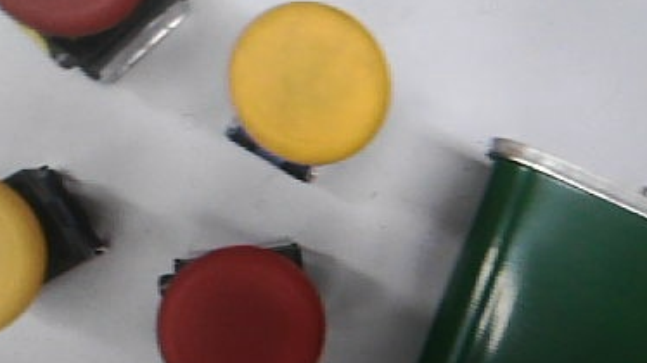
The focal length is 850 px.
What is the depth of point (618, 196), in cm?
21.8
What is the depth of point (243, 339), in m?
0.196
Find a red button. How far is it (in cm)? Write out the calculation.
Pixel: (243, 315)
Edge pixels: (158, 327), (324, 327)
Size in pixels = 324 - 158 = 166 px
Physical size: about 3.7 cm
Depth = focal length * physical size / size in pixels = 850 * 3.7 / 166 = 18.9 cm
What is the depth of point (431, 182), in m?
0.278
